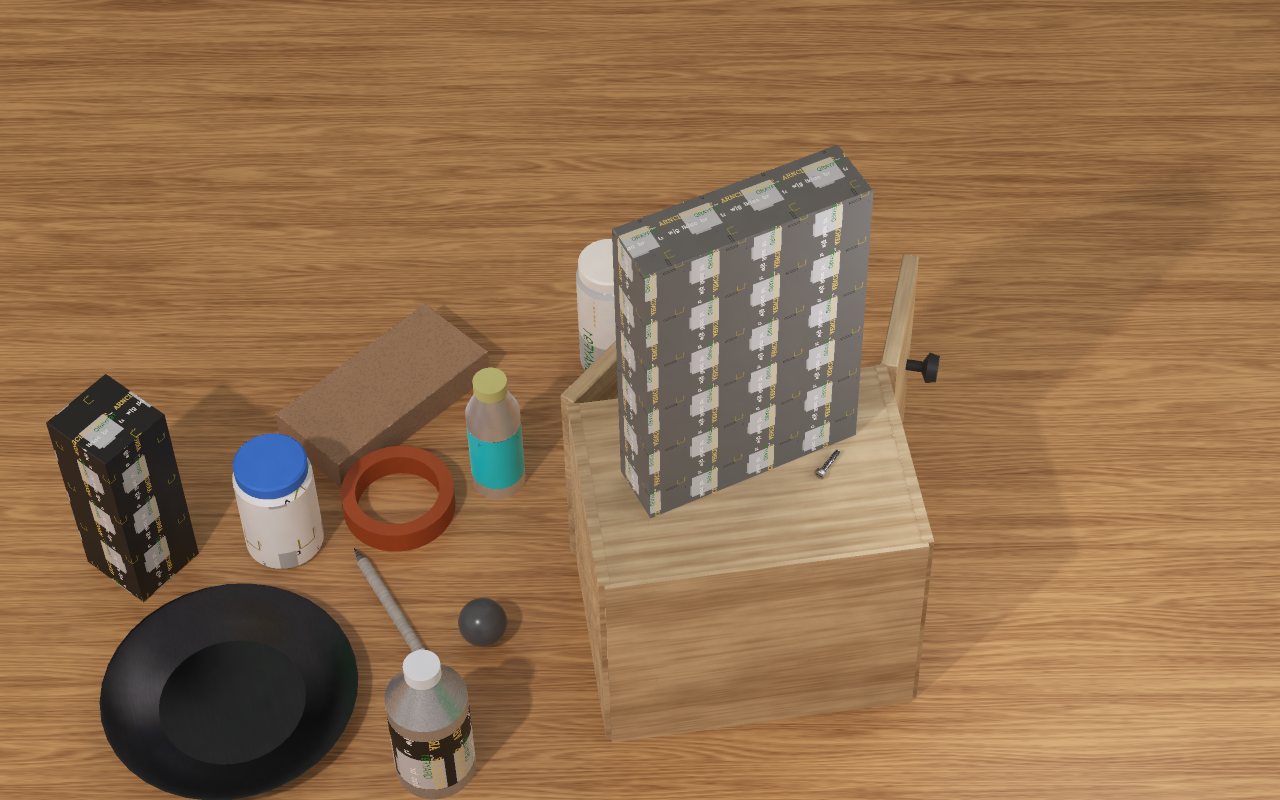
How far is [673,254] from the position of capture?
75.12 inches

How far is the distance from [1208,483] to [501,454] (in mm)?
641

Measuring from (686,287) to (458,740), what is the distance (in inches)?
18.43

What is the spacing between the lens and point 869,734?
2.248 m

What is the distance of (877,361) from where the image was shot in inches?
98.80

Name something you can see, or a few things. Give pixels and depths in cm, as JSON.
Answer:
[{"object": "bolt", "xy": [827, 464], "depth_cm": 214.0}, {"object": "bottle", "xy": [430, 727], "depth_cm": 213.4}]

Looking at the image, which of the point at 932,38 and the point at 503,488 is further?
the point at 932,38

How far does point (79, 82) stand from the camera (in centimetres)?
276.9

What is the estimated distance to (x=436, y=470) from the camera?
2.405 meters

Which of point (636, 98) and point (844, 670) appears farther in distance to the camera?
point (636, 98)

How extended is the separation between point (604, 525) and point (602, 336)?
0.364 meters

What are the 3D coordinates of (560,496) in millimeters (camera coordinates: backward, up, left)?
(-2414, -88, 72)

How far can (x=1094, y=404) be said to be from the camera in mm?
2472

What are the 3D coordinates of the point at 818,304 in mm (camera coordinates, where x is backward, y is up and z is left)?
(-2015, 72, -135)

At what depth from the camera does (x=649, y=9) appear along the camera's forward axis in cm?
282.5

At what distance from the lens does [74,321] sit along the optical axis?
255.9cm

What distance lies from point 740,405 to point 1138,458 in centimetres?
53.0
